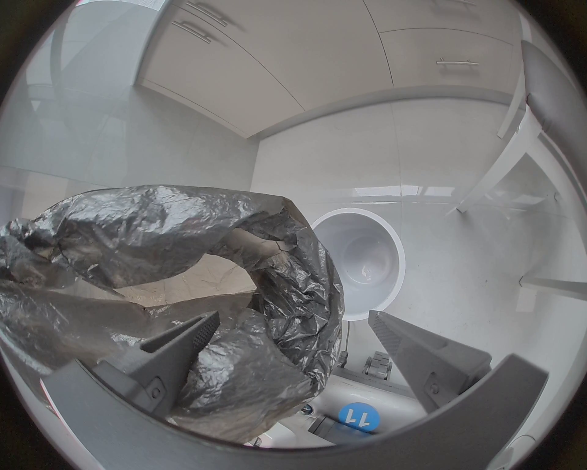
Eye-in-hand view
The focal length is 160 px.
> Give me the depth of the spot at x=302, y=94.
About 498mm.
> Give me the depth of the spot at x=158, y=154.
About 487mm.
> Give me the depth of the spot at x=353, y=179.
About 558mm.
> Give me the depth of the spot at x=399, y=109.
About 457mm.
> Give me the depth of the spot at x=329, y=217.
About 340mm.
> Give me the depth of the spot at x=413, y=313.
About 391mm.
